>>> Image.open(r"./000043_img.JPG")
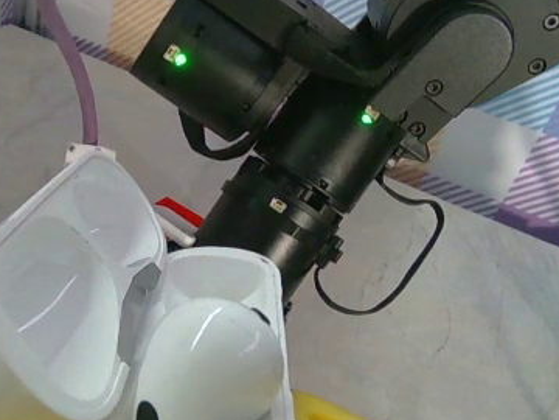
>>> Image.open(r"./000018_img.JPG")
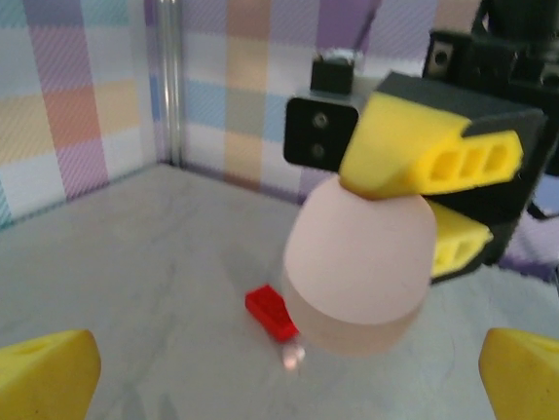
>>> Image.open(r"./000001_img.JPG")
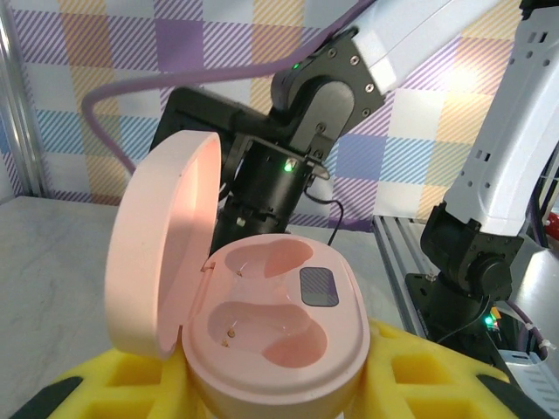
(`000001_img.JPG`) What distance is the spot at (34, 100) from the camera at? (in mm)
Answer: 684
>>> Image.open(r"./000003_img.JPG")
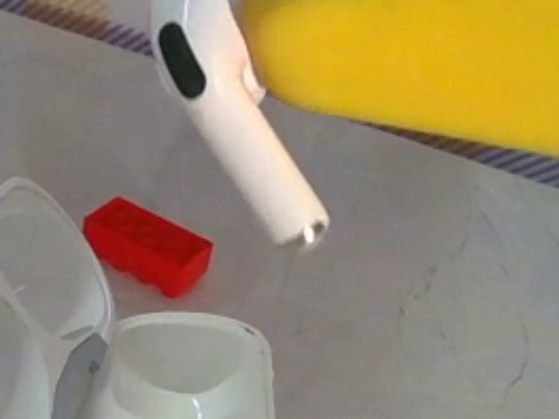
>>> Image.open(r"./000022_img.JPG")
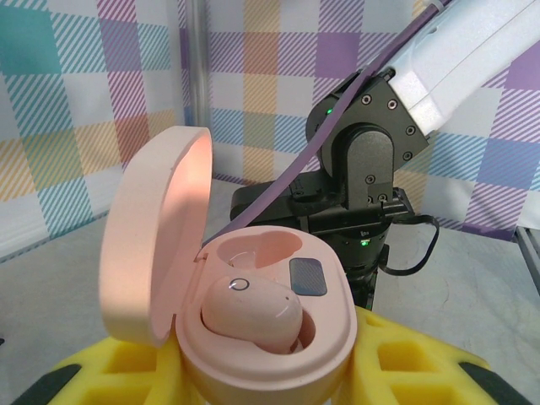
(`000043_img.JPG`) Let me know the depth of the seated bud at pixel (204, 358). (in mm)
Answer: 64
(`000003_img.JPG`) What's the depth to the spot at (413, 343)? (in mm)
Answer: 450
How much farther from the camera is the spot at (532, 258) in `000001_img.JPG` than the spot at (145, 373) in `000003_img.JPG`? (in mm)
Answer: 498
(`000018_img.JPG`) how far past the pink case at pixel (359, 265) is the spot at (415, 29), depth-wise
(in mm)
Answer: 447
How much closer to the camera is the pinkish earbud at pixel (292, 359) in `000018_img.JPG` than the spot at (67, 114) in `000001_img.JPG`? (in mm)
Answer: 328
